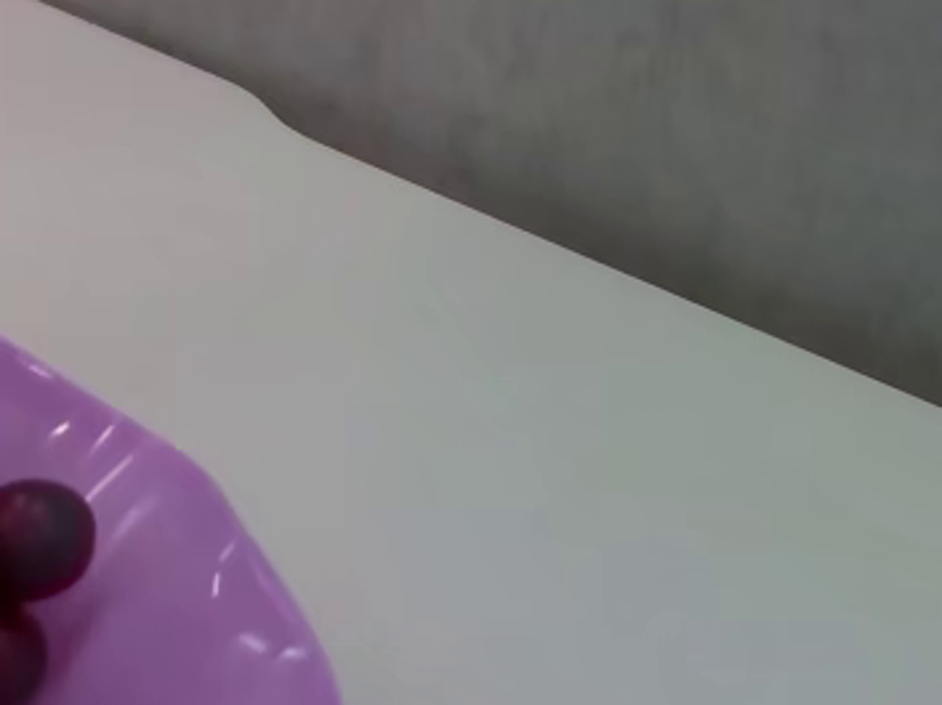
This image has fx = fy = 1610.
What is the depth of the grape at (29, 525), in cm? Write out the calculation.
Actual size ~ 1.8 cm
Opposite edges: (4, 487), (69, 585)
Size in the image = sqrt((69 - 4)**2 + (585 - 487)**2) = 118 px
Depth = focal length * actual size / size in the image = 1610 * 1.8 / 118 = 24.6 cm
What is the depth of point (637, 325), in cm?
54.1
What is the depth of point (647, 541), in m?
0.406
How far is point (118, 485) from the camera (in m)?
0.264
